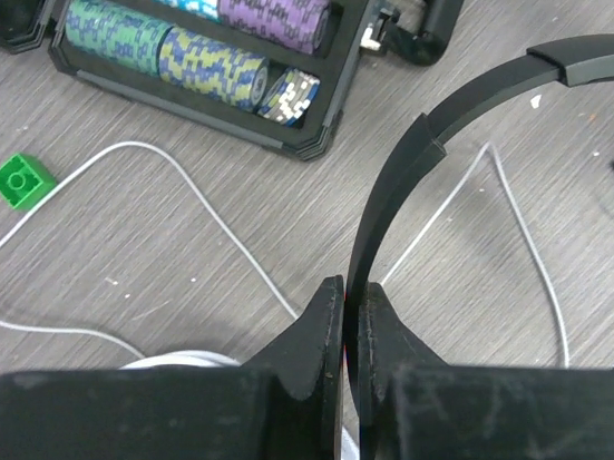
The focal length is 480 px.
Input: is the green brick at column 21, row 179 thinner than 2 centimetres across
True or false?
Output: false
